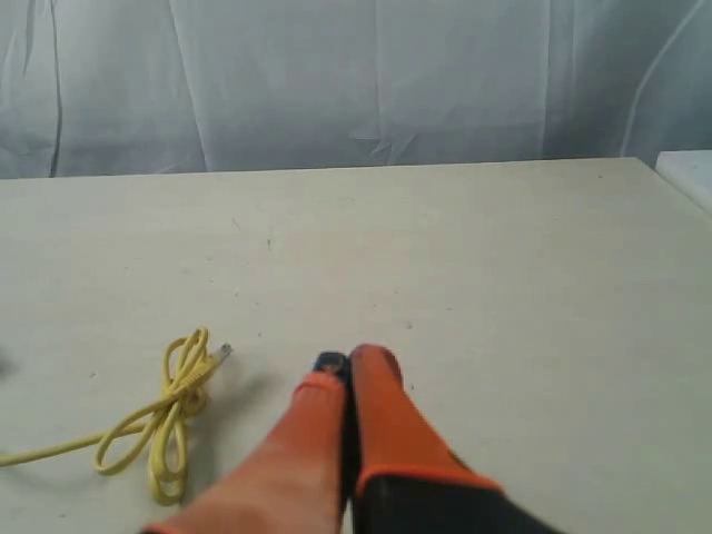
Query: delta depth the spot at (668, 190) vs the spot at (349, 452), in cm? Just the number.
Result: 49.4
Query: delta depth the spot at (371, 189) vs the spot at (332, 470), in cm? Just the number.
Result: 55.5
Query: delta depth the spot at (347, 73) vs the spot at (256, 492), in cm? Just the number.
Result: 63.6
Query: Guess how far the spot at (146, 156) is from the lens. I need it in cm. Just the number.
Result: 77.3
